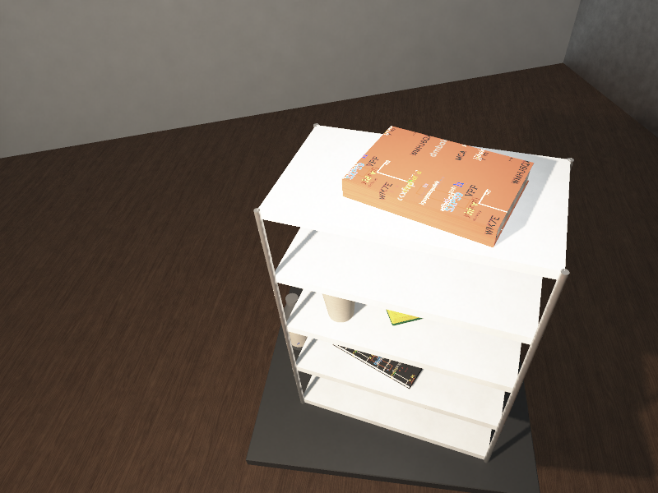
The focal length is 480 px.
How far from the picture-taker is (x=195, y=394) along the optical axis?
2185 millimetres

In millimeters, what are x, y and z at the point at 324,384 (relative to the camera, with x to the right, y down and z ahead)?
(-11, 329, 1142)

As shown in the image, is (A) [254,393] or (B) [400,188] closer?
(B) [400,188]

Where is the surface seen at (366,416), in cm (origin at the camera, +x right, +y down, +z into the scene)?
(8.4, 38.1, 108.1)

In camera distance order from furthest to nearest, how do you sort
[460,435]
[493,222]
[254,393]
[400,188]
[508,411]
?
1. [254,393]
2. [460,435]
3. [508,411]
4. [400,188]
5. [493,222]

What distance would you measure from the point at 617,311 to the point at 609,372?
0.360 meters

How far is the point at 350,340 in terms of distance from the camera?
2.889ft

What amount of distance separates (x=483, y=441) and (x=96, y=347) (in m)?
2.036

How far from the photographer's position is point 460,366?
82.7 cm

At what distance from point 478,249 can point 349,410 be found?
2.025 feet

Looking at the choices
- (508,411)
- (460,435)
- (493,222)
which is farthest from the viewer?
(460,435)

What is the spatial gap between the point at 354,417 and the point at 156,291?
6.061 ft

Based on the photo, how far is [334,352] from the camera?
1033 mm

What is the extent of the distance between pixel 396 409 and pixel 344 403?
4.73 inches

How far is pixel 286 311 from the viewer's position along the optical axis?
1.144 m

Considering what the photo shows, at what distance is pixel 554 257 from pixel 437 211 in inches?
6.07

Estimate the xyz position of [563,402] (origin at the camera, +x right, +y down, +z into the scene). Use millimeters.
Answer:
(992, 658, 2035)

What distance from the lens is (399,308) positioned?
0.751m

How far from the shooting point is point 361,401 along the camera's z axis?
1.106 meters

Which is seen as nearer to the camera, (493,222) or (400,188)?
(493,222)

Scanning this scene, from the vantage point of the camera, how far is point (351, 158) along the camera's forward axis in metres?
0.779

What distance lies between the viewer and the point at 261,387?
2.186 m

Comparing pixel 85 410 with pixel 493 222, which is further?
pixel 85 410
